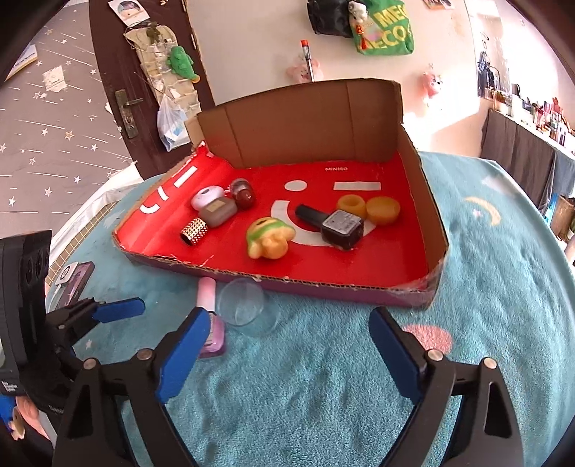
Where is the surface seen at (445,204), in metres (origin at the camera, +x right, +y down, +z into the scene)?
(0.202, -0.058, 0.226)

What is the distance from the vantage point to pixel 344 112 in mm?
276

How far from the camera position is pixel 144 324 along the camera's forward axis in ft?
0.63

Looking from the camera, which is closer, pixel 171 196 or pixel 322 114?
pixel 322 114

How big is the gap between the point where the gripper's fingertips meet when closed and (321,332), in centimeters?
4.6

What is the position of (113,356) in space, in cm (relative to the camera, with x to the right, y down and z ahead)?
(-19.4, 11.8, 16.5)

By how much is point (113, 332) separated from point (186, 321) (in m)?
0.20

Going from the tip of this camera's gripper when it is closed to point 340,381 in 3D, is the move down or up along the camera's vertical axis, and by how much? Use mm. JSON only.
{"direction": "down", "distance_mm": 54}

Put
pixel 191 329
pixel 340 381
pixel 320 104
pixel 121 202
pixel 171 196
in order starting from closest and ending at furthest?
1. pixel 191 329
2. pixel 340 381
3. pixel 320 104
4. pixel 171 196
5. pixel 121 202

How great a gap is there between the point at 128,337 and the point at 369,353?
24.0cm

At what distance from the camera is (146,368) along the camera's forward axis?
6.0 cm

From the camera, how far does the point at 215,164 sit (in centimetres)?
38.7

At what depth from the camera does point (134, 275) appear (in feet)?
0.83

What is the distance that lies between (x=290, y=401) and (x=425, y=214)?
0.17m

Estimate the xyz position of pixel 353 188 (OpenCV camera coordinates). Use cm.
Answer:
(8.9, -8.3, 28.3)

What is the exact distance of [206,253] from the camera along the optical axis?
0.24 m

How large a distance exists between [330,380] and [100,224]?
2.162 ft

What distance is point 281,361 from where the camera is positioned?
148 mm

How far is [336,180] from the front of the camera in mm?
304

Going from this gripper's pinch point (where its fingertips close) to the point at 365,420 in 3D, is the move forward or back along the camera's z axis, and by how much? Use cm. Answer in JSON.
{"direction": "back", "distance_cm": 2.6}

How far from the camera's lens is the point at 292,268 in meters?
0.20

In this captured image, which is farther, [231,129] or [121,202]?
[121,202]

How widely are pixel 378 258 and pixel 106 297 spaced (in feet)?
1.16

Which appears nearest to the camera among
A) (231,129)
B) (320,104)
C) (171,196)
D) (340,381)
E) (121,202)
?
(340,381)

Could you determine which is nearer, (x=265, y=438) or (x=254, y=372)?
(x=265, y=438)

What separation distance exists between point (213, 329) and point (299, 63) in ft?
4.56

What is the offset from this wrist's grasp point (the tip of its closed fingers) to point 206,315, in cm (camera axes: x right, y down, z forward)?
(-4.4, -0.2, -2.2)
